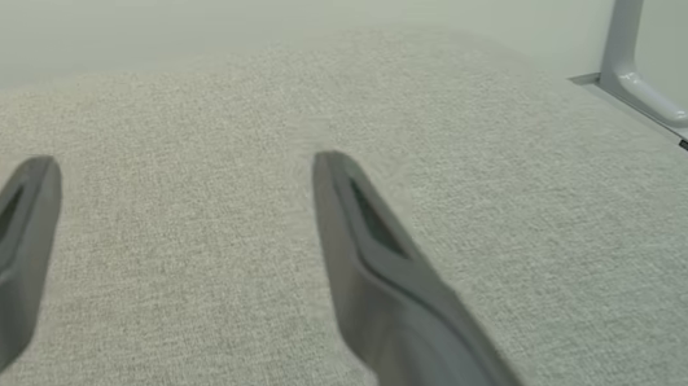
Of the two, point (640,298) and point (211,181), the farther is point (211,181).
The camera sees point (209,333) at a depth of 26cm.
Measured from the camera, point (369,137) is 39cm away.
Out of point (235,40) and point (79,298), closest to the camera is point (79,298).
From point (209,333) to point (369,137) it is 17cm.
